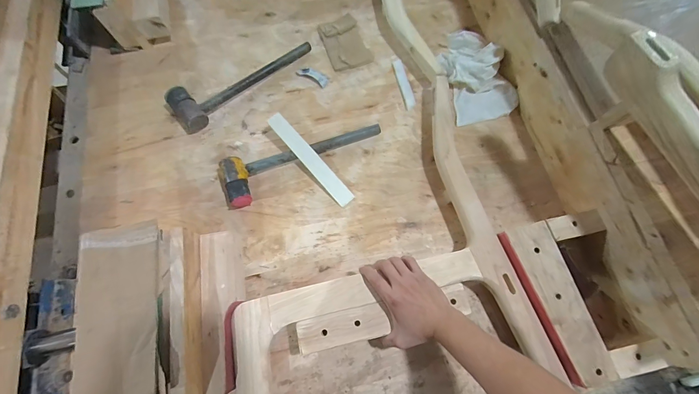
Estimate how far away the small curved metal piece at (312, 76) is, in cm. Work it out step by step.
Opposite edges: (298, 69), (327, 85)
Physical span: about 7.6 cm
Apparent span = sqrt((327 - 298)^2 + (85 - 69)^2) = 33 px
Focal length: about 310 px
Depth = focal length * physical span / apparent span = 310 * 7.6 / 33 = 71.4 cm
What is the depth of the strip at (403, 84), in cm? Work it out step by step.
Opposite edges: (396, 59), (412, 109)
Physical span: about 11.8 cm
Apparent span = sqrt((412 - 396)^2 + (109 - 59)^2) = 52 px
Depth = focal length * physical span / apparent span = 310 * 11.8 / 52 = 70.3 cm
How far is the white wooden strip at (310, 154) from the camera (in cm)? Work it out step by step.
Opposite edges: (272, 116), (348, 203)
Physical span: about 23.3 cm
Apparent span = sqrt((348 - 272)^2 + (203 - 116)^2) = 116 px
Depth = focal length * physical span / apparent span = 310 * 23.3 / 116 = 62.3 cm
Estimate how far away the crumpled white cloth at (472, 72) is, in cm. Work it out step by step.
Opposite edges: (462, 29), (488, 120)
Physical span: about 21.0 cm
Apparent span = sqrt((488 - 462)^2 + (120 - 29)^2) = 95 px
Depth = focal length * physical span / apparent span = 310 * 21.0 / 95 = 68.5 cm
